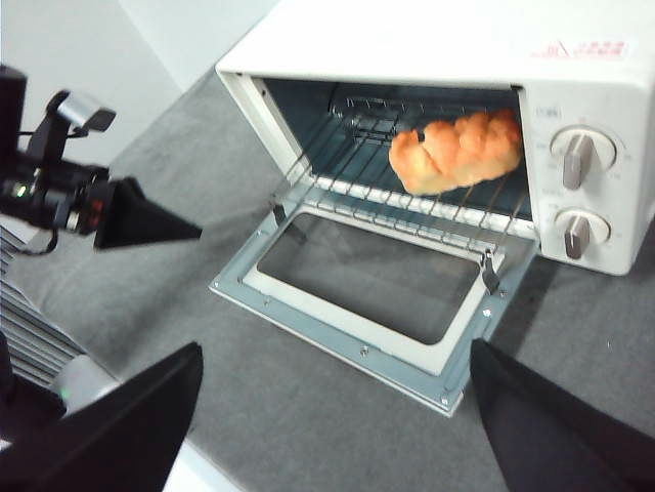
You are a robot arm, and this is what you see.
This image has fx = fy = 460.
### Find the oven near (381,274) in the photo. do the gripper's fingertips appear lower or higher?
The gripper's fingertips are lower in the photo.

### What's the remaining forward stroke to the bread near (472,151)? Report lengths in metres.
Roughly 0.26 m.

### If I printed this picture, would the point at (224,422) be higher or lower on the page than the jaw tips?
The point at (224,422) is lower in the picture.

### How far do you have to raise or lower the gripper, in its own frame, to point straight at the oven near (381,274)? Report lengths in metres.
The gripper should go 0.13 m down.

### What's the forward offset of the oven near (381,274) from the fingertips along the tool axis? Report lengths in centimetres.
33 cm or so.

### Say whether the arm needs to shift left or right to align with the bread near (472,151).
Pretty sure it's right.

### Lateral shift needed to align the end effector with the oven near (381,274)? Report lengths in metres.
Roughly 0.05 m right for the oven near (381,274).

